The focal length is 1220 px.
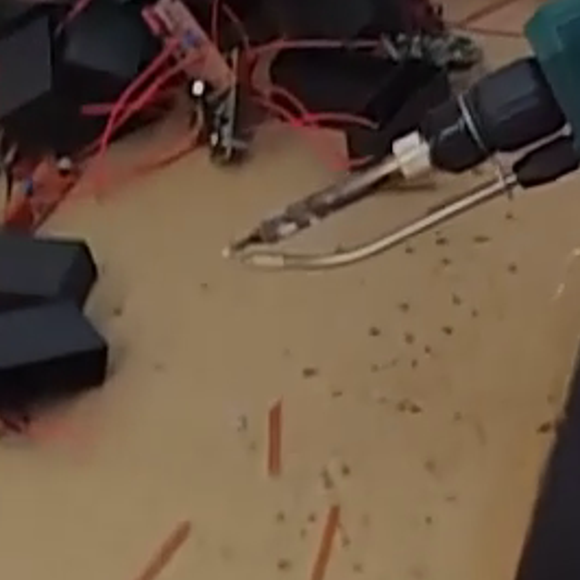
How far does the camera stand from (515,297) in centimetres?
43.3

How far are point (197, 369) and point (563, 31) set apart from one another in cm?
18.8

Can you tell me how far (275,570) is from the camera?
0.38m

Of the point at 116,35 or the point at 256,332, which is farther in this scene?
the point at 116,35

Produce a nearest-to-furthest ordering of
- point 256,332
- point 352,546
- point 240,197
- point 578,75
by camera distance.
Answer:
point 578,75 < point 352,546 < point 256,332 < point 240,197

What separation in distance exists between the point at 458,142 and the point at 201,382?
0.14 metres

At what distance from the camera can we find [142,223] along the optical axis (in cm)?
49.0

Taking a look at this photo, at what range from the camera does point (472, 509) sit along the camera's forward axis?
377 millimetres

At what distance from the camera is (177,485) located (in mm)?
399

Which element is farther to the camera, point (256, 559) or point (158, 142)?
point (158, 142)

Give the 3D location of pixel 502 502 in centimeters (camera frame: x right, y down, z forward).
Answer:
(6.6, 6.6, 37.6)

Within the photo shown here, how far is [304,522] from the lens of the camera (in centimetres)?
38.6

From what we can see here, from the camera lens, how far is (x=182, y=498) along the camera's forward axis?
39.6 cm

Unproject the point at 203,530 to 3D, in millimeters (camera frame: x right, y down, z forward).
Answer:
(-27, 76, 389)

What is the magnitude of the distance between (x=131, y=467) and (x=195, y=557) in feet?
0.14

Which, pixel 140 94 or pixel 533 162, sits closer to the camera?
pixel 533 162

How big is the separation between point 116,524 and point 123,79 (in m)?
0.19

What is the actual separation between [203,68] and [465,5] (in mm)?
128

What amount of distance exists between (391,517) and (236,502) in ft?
0.17

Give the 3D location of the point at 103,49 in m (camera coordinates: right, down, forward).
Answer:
(-0.075, -0.098, 0.504)

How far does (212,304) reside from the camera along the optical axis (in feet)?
1.49

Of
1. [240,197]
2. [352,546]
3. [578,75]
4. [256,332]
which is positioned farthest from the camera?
[240,197]

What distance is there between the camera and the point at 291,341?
0.43 m
